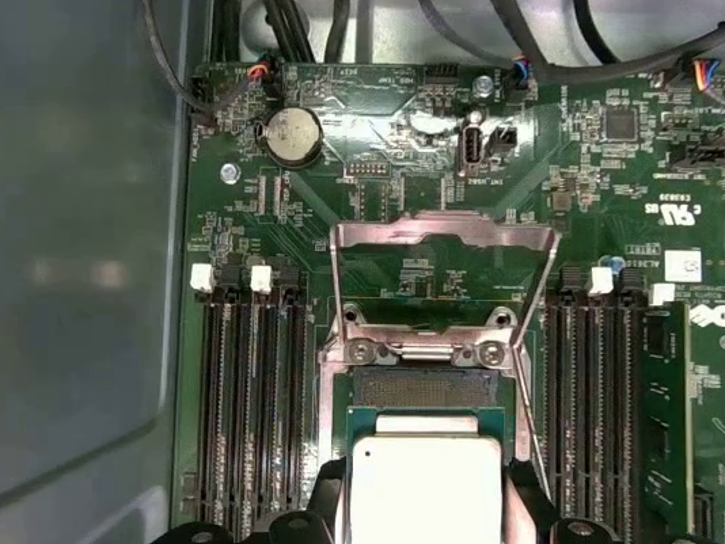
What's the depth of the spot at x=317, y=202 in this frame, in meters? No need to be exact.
0.20
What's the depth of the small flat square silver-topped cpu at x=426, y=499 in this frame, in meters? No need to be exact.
0.15
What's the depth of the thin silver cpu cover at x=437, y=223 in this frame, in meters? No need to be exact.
0.14
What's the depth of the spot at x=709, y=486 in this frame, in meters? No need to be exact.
0.19
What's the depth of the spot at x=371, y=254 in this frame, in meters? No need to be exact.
0.20
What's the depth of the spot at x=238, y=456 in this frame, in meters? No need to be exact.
0.19
